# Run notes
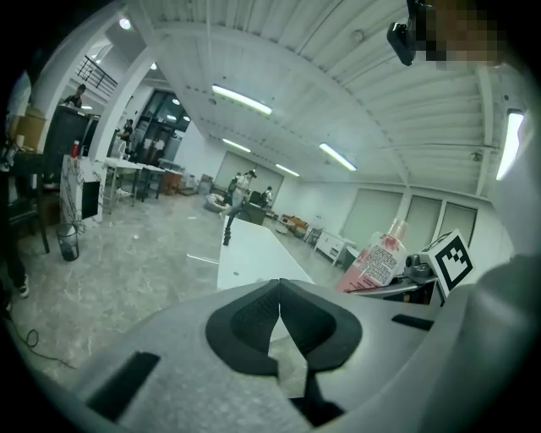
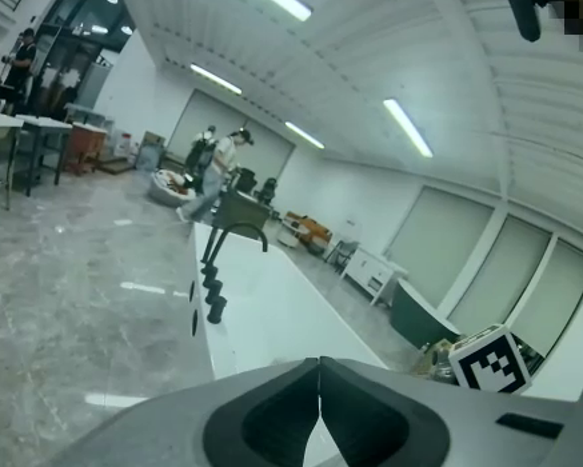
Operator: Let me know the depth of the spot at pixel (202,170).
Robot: 2.91 metres
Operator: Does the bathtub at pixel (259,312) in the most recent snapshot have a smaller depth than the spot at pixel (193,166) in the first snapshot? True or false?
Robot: true
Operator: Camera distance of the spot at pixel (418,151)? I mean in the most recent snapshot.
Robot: 3.17 metres
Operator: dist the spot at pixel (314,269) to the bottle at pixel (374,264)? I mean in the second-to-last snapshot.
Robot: 2.85 metres
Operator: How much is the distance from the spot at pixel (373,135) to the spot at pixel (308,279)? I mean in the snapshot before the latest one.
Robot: 2.68 metres
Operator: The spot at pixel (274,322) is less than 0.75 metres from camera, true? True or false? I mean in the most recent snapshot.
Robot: false
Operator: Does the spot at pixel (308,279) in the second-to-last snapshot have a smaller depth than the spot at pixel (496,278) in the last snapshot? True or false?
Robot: true
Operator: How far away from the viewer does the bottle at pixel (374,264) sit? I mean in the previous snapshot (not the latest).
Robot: 0.15 metres
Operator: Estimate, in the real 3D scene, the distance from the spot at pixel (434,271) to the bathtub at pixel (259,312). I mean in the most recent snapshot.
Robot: 3.21 metres
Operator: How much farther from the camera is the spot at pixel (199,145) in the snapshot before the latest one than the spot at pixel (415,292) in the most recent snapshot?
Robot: 2.75 metres
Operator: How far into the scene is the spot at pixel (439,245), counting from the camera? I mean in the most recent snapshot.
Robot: 3.10 metres
